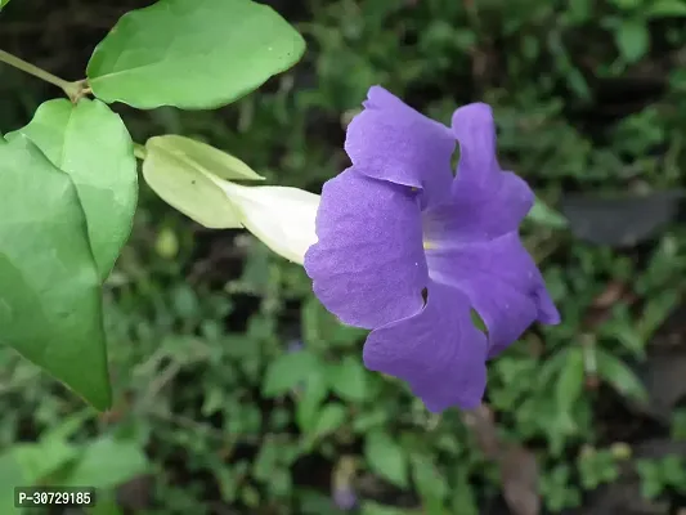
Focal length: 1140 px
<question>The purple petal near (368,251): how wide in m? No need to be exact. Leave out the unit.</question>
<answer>0.02</answer>
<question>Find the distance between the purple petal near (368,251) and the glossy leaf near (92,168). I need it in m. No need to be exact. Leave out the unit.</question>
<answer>0.04</answer>
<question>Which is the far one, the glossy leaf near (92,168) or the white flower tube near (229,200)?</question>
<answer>white flower tube</answer>
